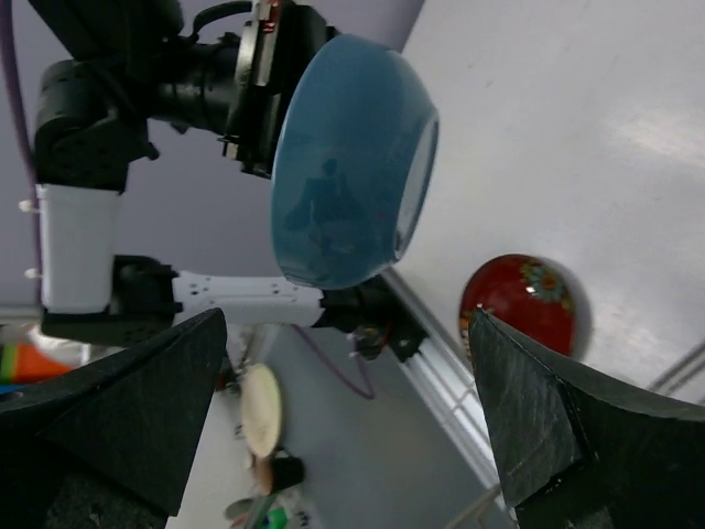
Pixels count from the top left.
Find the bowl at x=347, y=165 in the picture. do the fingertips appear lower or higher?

The fingertips are lower in the picture.

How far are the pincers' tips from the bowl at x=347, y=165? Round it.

5 cm, roughly.

